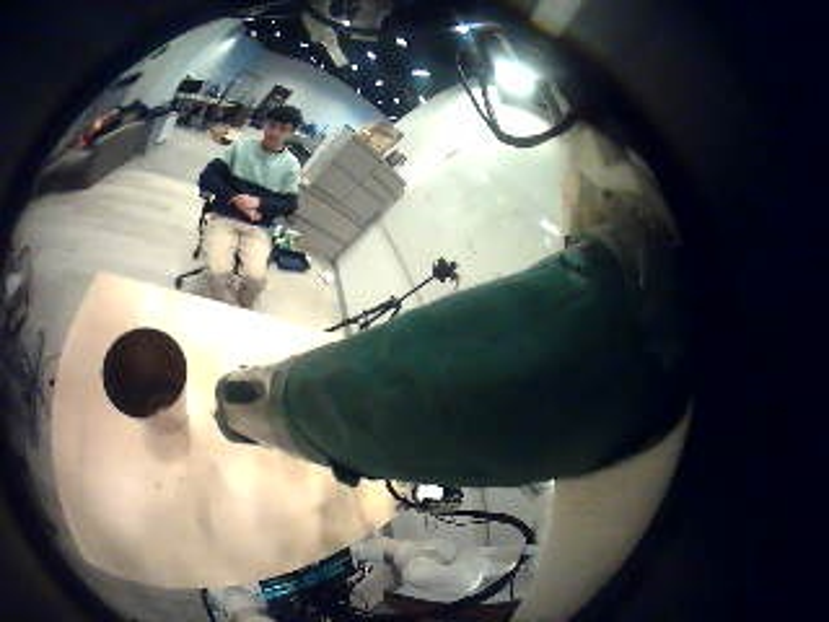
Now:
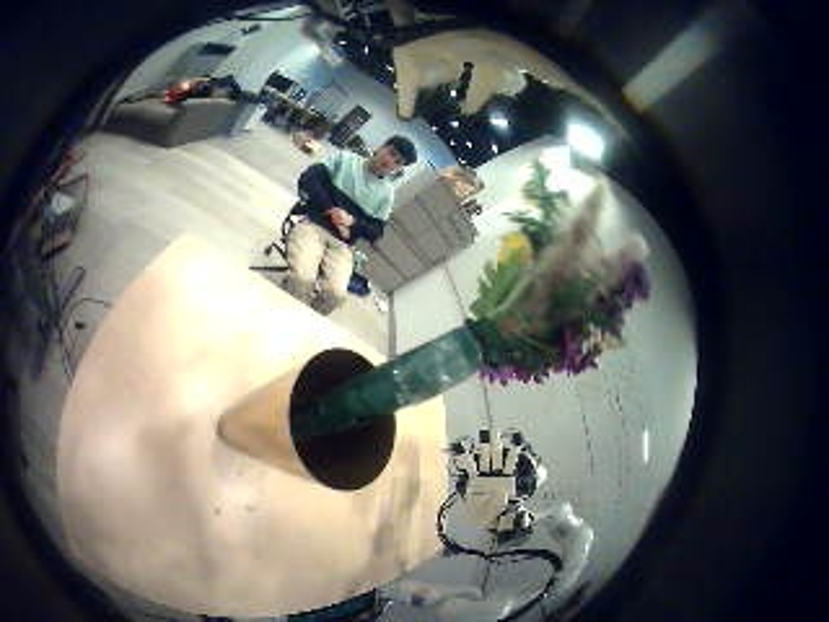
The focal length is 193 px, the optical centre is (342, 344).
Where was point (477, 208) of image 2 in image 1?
[401, 158]
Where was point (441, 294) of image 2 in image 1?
[380, 251]
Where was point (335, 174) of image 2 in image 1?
[232, 163]
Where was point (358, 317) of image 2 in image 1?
[302, 293]
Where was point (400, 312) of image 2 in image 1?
[345, 278]
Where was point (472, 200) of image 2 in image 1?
[393, 152]
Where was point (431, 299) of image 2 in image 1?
[372, 258]
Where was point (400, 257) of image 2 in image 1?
[334, 225]
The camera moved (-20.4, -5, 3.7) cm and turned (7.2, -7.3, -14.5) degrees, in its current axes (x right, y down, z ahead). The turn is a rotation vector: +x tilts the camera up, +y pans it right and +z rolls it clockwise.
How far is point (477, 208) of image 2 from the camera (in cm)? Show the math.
Match in image 1: (401, 158)
Lens distortion: too large to triangulate
Depth by eye ≈ 150.5 cm
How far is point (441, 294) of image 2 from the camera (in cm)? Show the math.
Match in image 1: (380, 251)
Lens distortion: too large to triangulate
Depth by eye ≈ 182.3 cm
